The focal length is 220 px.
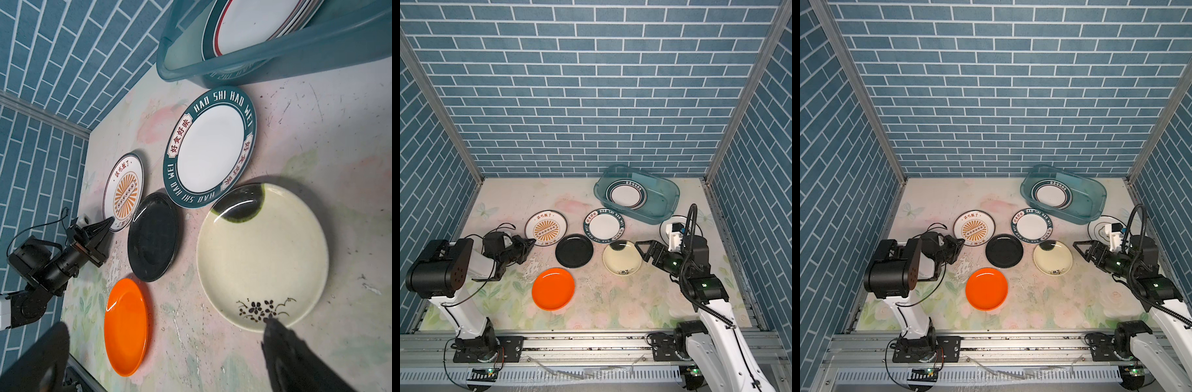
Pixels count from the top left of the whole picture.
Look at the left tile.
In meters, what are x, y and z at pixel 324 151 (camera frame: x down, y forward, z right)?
(-0.042, 0.253, 0.128)

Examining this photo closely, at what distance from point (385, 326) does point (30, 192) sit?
2.924ft

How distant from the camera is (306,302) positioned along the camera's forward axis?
218mm

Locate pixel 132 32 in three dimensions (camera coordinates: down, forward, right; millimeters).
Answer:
(-370, 530, -157)

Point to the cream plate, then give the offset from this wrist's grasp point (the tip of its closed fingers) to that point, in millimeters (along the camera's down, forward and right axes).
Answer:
(262, 254), offset (9, 174, 89)

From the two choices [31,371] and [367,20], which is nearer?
[31,371]

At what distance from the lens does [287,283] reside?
24.0cm

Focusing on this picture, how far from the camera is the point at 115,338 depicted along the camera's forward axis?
0.404m

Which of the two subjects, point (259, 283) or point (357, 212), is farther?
point (259, 283)

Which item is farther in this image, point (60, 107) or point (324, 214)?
point (60, 107)

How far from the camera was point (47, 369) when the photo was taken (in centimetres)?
6.4

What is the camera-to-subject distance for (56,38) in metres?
0.525

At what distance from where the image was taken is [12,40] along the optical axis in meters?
0.518

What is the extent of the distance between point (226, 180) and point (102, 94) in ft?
1.988

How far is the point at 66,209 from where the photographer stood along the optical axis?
776 millimetres

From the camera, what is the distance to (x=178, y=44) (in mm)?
383

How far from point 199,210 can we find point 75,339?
518 mm

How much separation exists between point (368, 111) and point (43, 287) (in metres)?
0.557
